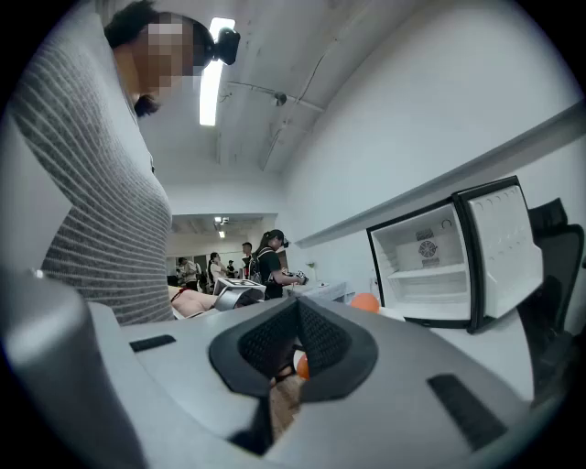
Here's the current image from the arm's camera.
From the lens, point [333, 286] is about 1.65 m away.
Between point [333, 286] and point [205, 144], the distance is 3.42 m.
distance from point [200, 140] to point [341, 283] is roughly 3.52 m
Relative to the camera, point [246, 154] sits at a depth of 2.78 m.
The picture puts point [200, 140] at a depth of 2.11 m.
